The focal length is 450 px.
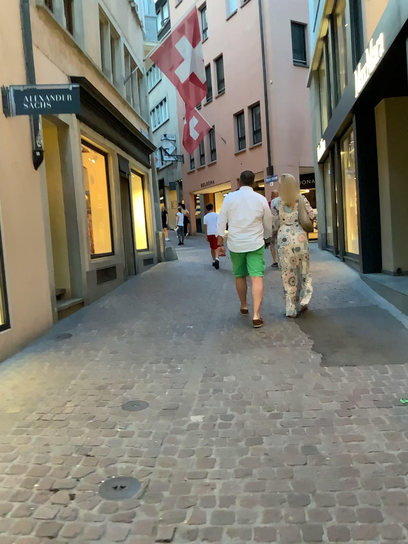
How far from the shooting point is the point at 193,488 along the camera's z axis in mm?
2205

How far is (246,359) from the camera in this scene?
406cm

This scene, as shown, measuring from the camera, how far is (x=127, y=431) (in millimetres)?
2830

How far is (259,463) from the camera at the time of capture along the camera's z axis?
236 centimetres

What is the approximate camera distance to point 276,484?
2162mm

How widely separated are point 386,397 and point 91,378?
2316 millimetres

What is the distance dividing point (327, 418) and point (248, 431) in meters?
0.49

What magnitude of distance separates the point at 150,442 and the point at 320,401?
1.16 metres

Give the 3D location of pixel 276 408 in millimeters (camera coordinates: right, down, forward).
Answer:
(486, 942, 2996)

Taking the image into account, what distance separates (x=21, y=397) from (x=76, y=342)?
1.49 m

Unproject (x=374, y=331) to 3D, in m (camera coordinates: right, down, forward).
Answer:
(1.68, 0.64, 4.44)

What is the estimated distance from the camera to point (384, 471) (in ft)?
7.11

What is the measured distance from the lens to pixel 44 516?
6.72ft

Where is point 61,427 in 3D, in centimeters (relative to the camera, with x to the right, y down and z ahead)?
(-92, 105, 293)

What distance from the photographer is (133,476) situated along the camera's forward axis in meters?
2.35

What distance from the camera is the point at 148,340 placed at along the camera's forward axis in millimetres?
4910
